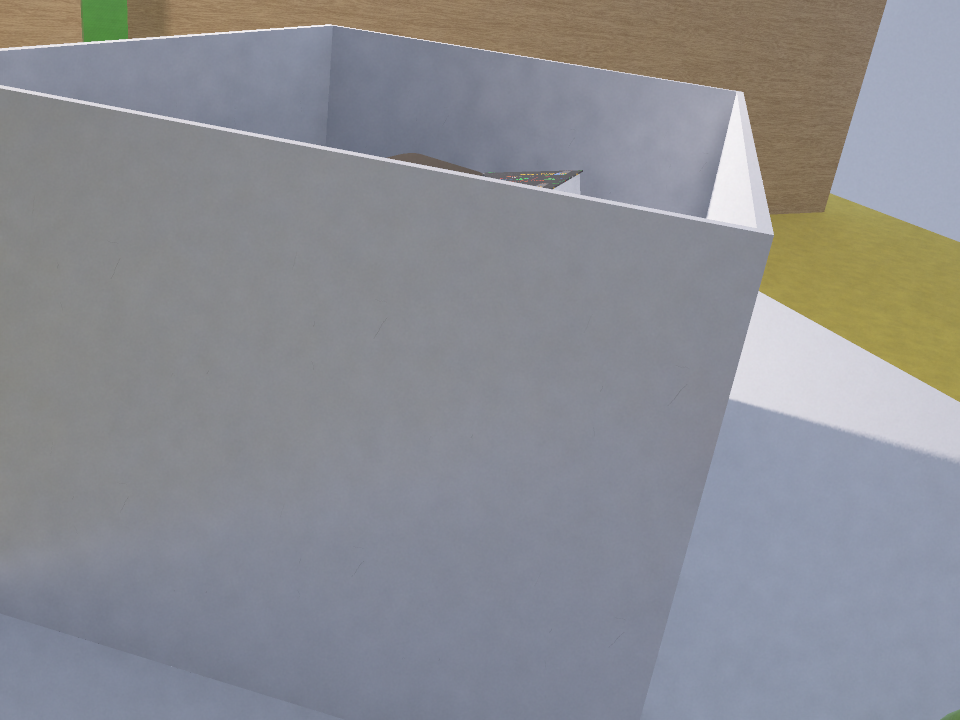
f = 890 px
Can you tell me whether the spot at pixel (712, 482) or the spot at pixel (678, 250) is closer to the camera? -> The spot at pixel (678, 250)
Hey, which is nearer the camera, the spot at pixel (646, 705) or the spot at pixel (723, 446)? -> The spot at pixel (646, 705)
Is the spot at pixel (135, 648) located more distant from the camera compared to the spot at pixel (39, 329)? -> Yes
Tell me how far into the scene the spot at pixel (305, 385) sits, measured from the camera. -> 296 mm
